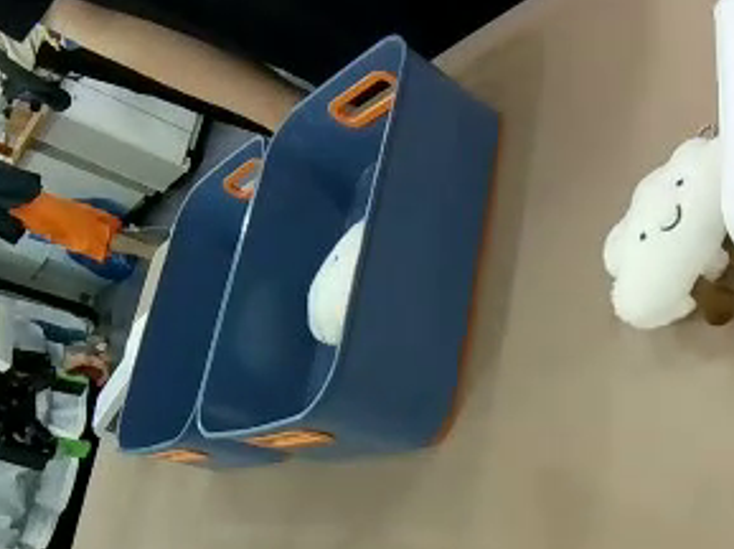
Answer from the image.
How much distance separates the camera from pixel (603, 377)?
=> approx. 18.7 in
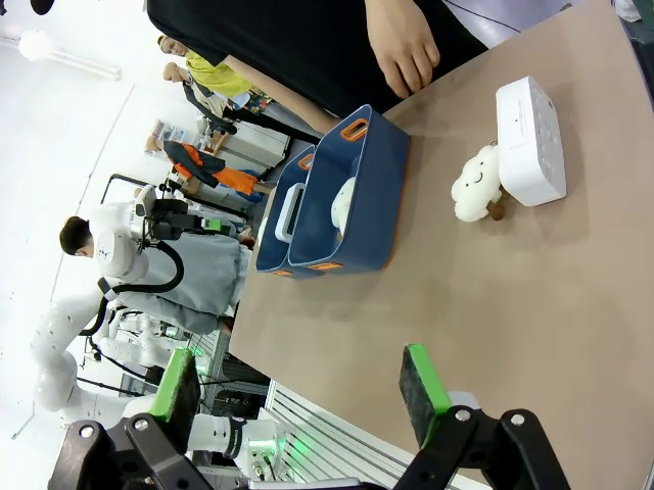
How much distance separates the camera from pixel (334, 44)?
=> approx. 25.2 in
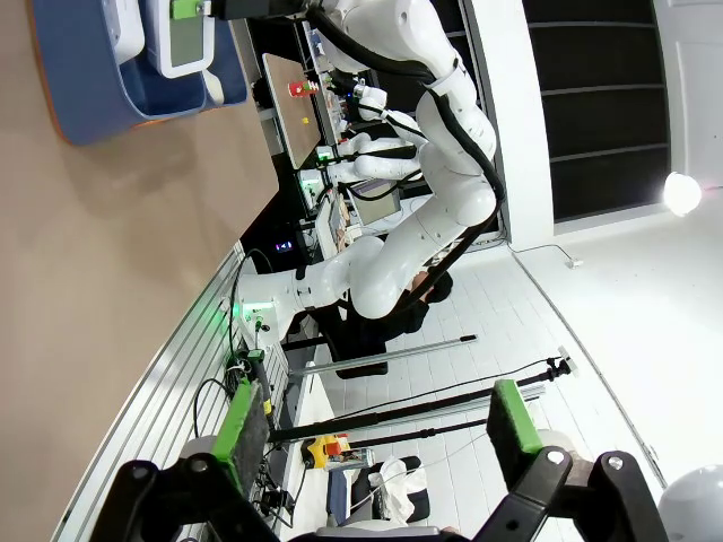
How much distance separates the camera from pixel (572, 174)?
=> approx. 159.7 in
